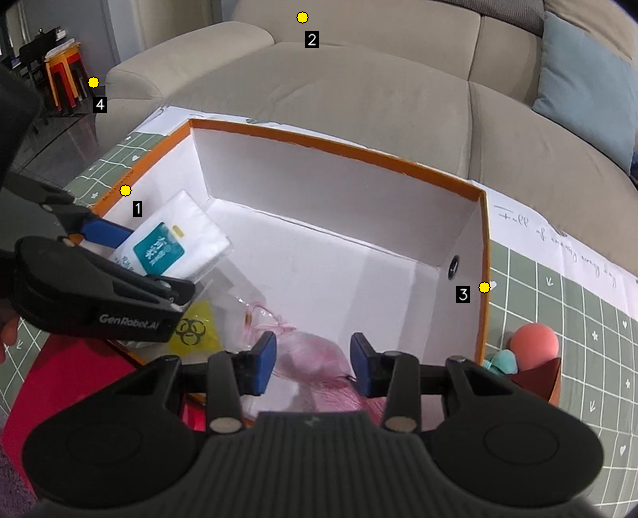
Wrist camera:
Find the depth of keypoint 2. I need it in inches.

32.4

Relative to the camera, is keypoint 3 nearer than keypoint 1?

Yes

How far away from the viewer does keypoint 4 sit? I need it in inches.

66.3

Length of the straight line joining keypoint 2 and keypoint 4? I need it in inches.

86.7

